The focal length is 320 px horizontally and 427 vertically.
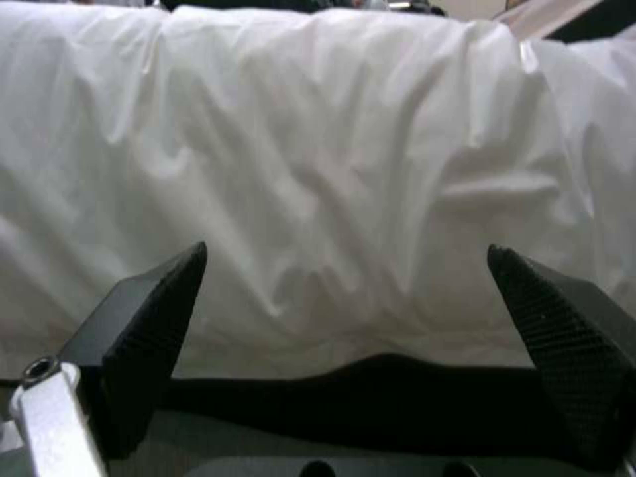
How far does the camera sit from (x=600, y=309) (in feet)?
0.271

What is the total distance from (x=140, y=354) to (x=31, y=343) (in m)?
0.251

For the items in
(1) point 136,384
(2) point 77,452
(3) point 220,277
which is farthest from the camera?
(3) point 220,277

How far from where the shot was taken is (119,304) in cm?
8.6

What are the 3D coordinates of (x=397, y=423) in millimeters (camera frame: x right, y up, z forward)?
(62, -113, 264)

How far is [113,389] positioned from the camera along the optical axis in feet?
0.241

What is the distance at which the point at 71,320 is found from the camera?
228 millimetres

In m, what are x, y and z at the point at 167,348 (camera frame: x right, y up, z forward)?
(-0.045, -0.025, 0.096)

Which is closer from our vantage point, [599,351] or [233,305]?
[599,351]

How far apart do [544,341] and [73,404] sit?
0.117 meters

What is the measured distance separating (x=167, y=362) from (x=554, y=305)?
0.364 ft

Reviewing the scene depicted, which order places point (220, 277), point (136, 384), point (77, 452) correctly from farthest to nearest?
1. point (220, 277)
2. point (136, 384)
3. point (77, 452)

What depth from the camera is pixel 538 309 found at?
95 millimetres

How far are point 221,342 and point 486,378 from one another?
18.5cm

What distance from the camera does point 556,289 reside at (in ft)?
0.293

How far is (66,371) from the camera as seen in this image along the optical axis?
69mm

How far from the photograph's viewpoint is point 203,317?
20.9 centimetres

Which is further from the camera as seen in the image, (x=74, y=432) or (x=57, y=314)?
(x=57, y=314)

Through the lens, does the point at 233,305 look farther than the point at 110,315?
Yes

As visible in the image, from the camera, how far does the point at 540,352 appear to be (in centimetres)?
9.5

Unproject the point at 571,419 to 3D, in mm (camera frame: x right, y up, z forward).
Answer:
(65, -35, 84)

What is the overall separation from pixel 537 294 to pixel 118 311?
0.118 metres

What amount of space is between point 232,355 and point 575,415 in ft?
0.632
